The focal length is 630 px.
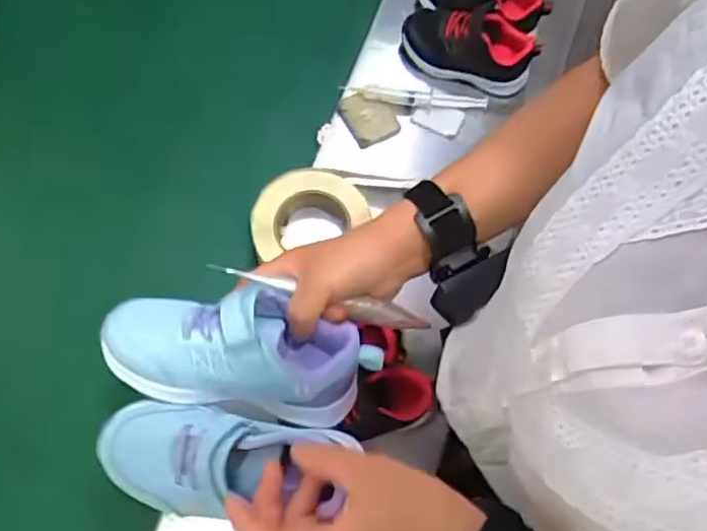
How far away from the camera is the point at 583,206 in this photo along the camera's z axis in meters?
0.28

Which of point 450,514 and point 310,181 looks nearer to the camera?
point 450,514

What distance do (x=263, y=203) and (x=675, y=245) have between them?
1.585ft

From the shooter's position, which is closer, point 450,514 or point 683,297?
point 683,297

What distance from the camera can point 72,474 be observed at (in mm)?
790

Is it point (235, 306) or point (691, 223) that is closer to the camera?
point (691, 223)

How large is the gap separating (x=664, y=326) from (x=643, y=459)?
49 millimetres

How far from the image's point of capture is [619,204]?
0.26m

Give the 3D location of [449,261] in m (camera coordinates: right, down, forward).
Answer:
(0.068, -0.003, 0.459)

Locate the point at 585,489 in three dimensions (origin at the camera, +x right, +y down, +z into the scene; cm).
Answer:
(9.3, 9.0, 25.9)

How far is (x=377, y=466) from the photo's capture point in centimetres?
35.7

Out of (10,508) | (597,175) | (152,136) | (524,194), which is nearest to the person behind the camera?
(597,175)

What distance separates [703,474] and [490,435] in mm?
187

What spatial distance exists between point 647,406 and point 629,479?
28 millimetres

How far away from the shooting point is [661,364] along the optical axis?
0.793 ft

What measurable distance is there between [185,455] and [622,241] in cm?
28.6

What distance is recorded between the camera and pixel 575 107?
0.43 meters

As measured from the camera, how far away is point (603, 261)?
26.2 centimetres

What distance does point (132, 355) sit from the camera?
16.60 inches

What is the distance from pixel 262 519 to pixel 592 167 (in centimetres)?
24.8

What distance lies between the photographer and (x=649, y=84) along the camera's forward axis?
270mm

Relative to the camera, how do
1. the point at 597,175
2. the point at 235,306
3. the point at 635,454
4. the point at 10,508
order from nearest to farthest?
1. the point at 635,454
2. the point at 597,175
3. the point at 235,306
4. the point at 10,508

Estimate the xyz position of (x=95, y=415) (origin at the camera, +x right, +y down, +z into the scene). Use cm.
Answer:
(-33.9, 19.7, 81.1)
